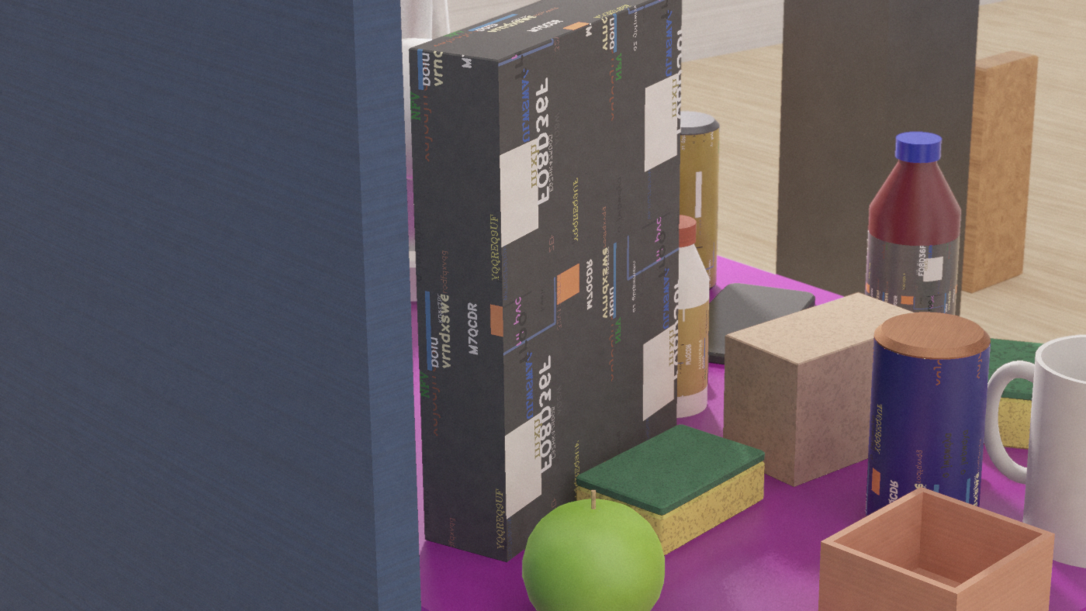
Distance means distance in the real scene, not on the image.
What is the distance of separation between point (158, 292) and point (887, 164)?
195.1cm

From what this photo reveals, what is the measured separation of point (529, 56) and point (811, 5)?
64.45 inches

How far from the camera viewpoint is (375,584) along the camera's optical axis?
785 mm

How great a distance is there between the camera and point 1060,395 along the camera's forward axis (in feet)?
3.883

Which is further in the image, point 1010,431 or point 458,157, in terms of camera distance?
point 1010,431

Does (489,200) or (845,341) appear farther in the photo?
(845,341)

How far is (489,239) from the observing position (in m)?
1.155

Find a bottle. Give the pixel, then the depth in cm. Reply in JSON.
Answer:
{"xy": [914, 232], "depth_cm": 143.0}

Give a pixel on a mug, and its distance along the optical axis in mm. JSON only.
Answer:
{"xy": [1049, 443], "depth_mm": 1198}

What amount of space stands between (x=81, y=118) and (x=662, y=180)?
0.507 meters

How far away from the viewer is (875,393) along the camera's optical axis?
1.226 m

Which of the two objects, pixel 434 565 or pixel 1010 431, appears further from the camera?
pixel 1010 431

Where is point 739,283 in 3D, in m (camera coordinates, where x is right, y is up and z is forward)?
(0.151, 0.017, 1.631)

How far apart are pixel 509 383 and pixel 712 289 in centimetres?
48.5

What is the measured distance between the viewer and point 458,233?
3.819 ft

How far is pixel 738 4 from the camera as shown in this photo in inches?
211.94

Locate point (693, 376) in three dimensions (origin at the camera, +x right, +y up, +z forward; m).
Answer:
(0.099, -0.047, 1.405)

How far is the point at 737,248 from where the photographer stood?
398.7cm

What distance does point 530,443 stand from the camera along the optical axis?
1.217 metres
